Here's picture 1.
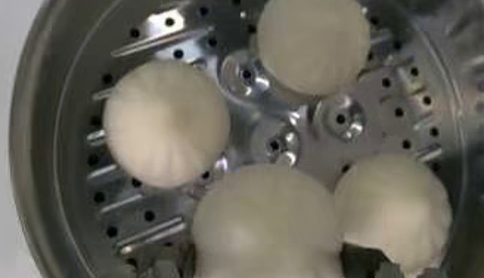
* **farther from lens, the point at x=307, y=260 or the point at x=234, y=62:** the point at x=234, y=62
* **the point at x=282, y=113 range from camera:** 33.3 centimeters
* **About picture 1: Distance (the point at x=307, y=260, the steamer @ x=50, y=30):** 17.0 centimeters
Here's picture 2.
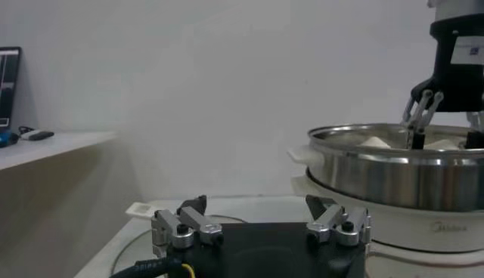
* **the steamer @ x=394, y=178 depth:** 30.0 centimeters
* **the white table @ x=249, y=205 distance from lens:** 68.0 centimeters
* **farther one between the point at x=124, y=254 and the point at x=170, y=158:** the point at x=170, y=158
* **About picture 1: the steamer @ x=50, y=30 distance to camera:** 24.8 centimeters
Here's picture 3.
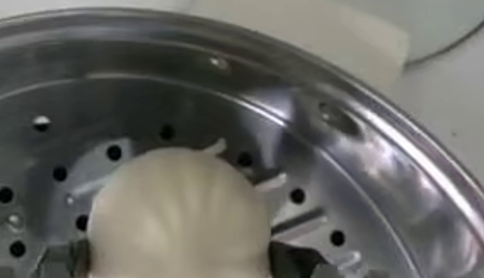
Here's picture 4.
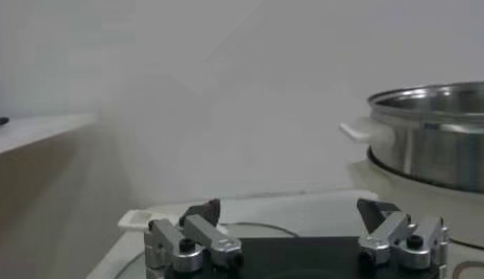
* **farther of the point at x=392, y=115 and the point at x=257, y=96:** the point at x=257, y=96
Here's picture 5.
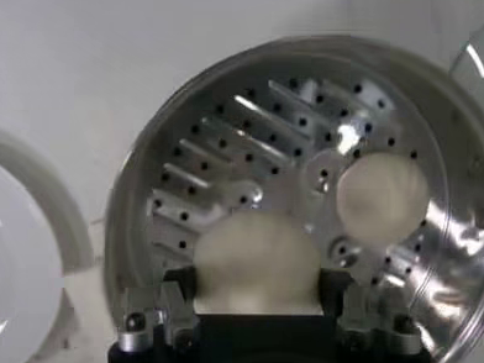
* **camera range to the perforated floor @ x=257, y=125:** 33.0 centimeters
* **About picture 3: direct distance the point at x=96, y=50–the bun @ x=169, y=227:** 7.4 centimeters
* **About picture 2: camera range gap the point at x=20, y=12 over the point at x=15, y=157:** 26.5 centimeters
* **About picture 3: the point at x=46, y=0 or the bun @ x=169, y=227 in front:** the bun @ x=169, y=227
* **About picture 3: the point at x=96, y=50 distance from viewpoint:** 19.2 centimeters
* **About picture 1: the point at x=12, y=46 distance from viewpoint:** 45.5 centimeters
